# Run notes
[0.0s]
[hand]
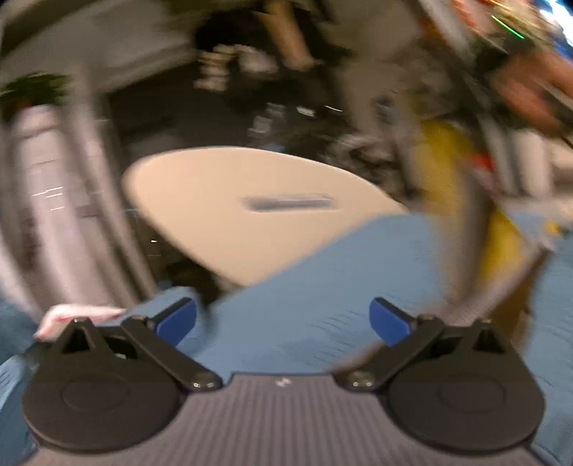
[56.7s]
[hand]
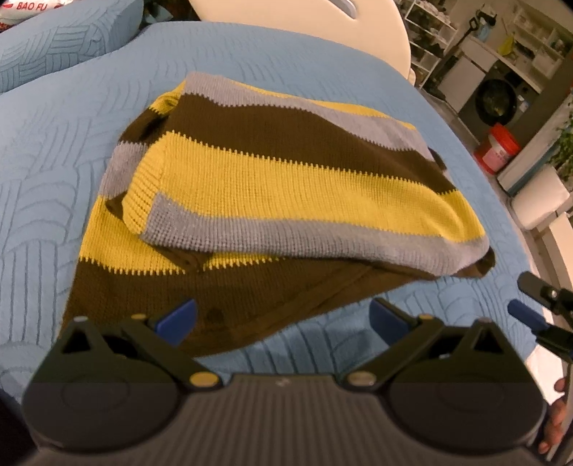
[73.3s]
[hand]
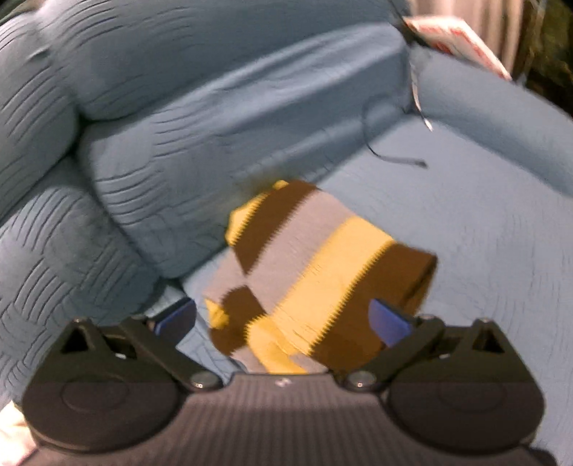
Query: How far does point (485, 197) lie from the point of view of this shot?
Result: About 435 mm.
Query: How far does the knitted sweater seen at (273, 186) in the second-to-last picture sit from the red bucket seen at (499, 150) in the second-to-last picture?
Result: About 2644 mm.
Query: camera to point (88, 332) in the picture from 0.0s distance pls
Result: About 70 mm.
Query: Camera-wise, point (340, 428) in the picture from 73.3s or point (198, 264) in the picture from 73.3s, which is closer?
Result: Point (340, 428) in the picture from 73.3s.
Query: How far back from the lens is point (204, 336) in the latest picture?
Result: About 381 mm.
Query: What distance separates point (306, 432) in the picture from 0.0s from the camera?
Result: About 44 mm.
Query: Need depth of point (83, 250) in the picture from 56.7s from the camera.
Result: About 173 mm.
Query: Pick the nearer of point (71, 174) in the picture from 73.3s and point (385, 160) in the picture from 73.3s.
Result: Point (71, 174) in the picture from 73.3s.
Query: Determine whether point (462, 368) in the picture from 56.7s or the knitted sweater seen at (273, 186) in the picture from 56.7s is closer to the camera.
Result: Point (462, 368) in the picture from 56.7s.
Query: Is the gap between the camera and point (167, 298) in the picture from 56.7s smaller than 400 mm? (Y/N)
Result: Y.
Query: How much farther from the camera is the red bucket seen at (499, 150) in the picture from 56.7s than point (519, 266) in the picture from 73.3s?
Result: 1528 mm.
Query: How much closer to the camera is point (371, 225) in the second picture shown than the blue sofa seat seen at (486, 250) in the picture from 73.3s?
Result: 98 mm.
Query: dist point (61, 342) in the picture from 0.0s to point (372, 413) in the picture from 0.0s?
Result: About 97 mm.
